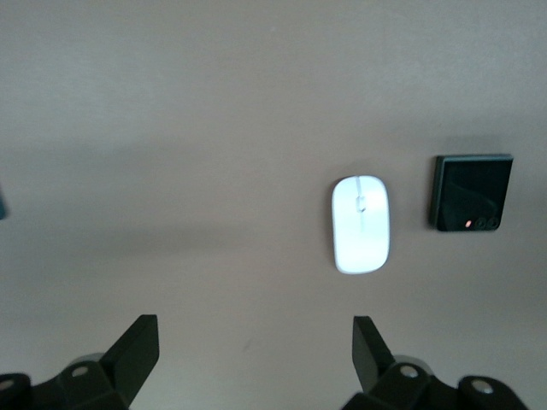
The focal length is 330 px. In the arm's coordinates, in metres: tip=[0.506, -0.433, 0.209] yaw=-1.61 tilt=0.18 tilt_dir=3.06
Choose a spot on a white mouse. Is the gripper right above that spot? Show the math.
White mouse: pixel (360, 196)
Going straight down, the gripper lands at: (267, 214)
Offset right in the image ~ 0.095 m
Offset up in the image ~ 0.023 m
Image right, in the arm's axes = (cos(yaw), sin(yaw)) = (cos(-1.61), sin(-1.61)) = (-0.039, -0.999)
Image up, in the arm's axes = (-sin(yaw), cos(yaw)) = (0.999, -0.039)
Move = offset right * image right + offset up * image up = 0.095 * (-0.039, -0.999) + 0.023 * (0.999, -0.039) = (0.019, -0.096) m
New position = tip + move = (0.506, -0.433) + (0.019, -0.096) = (0.525, -0.529) m
Distance to move = sqrt(0.019**2 + (-0.096)**2) = 0.098 m
Lined up (within 0.02 m)? 0.098 >= 0.02, so no
